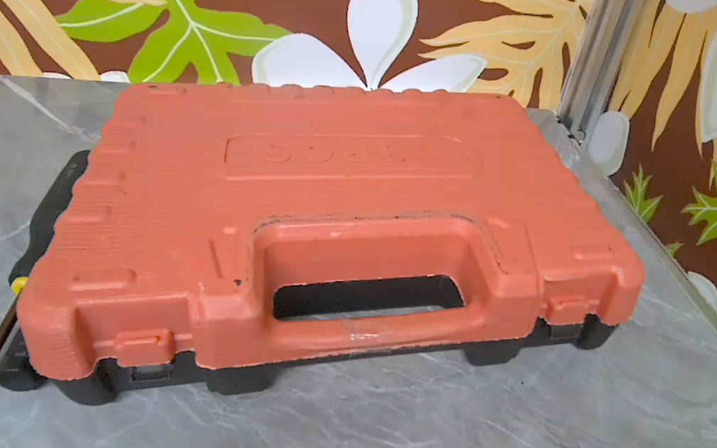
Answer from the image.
Can you tell how much farther the camera is from the surface at <607, 102> than from the orange tool case at <317, 234> (centimeters)? A rough figure will do.
Answer: It's 27 cm farther away.
